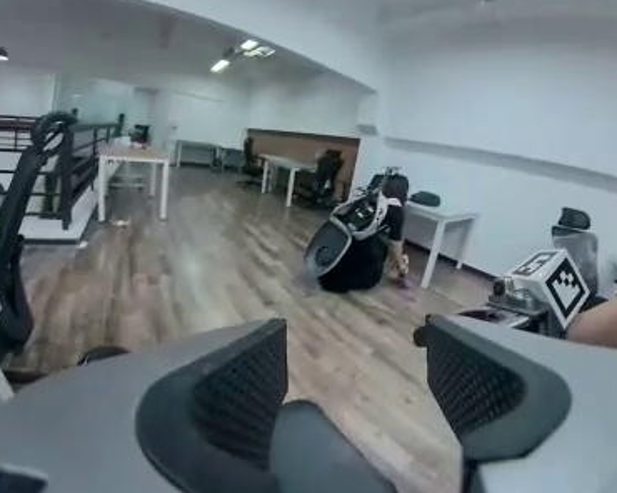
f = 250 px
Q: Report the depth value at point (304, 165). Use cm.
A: Roughly 457.0 centimeters from the viewpoint.
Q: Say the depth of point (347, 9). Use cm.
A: That's 232.4 centimeters.
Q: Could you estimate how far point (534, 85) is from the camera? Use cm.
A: That's 158.7 centimeters.
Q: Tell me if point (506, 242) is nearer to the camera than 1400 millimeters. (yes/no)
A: No.
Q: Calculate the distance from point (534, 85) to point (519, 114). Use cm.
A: About 36.2 centimeters apart.
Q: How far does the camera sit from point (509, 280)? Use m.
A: Roughly 0.247 meters.
